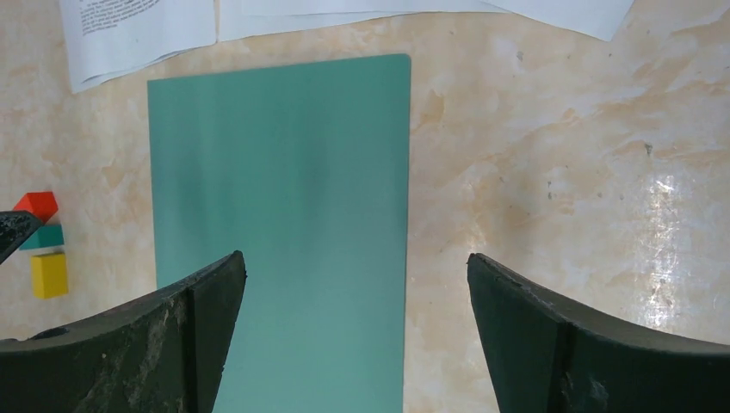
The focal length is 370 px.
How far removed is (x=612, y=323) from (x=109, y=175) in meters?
0.460

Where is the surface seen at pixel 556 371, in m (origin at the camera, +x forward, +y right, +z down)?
(0.082, 0.043, 0.036)

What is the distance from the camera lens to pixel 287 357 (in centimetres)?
30.7

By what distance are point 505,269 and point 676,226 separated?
0.134 meters

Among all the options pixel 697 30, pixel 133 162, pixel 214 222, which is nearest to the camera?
pixel 697 30

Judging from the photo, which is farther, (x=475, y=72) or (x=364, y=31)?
(x=364, y=31)

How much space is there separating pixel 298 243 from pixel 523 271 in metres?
0.164

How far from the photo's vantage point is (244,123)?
0.308 meters

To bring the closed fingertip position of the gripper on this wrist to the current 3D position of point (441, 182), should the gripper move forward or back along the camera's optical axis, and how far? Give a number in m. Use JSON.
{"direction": "forward", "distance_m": 0.093}

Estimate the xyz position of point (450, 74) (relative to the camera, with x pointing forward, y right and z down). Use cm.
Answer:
(23.4, 5.4, -8.5)

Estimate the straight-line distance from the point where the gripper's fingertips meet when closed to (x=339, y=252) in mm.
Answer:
129

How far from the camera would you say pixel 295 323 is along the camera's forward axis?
0.985 ft

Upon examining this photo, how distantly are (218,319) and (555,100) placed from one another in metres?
0.204

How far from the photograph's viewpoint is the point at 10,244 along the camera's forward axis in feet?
0.699

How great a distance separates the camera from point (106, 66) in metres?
0.381

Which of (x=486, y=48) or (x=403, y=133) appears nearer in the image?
(x=486, y=48)

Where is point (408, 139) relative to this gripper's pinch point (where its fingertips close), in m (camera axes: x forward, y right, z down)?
(0.099, 0.033, -0.067)

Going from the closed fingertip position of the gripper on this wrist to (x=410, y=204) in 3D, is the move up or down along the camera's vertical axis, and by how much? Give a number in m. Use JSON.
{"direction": "up", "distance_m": 0.024}

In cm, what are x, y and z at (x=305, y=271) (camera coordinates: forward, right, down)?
(29.2, -4.7, 4.9)

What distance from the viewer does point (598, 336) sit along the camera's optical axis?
7.1cm

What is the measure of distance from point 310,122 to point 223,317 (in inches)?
7.33

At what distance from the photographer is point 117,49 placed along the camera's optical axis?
37.1cm

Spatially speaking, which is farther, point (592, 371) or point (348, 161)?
point (348, 161)

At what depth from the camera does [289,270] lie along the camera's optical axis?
0.299 meters

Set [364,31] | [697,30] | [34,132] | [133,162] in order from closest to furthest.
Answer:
[697,30] → [364,31] → [133,162] → [34,132]

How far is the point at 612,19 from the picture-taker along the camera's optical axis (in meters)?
0.195

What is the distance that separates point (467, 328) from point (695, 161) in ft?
0.504
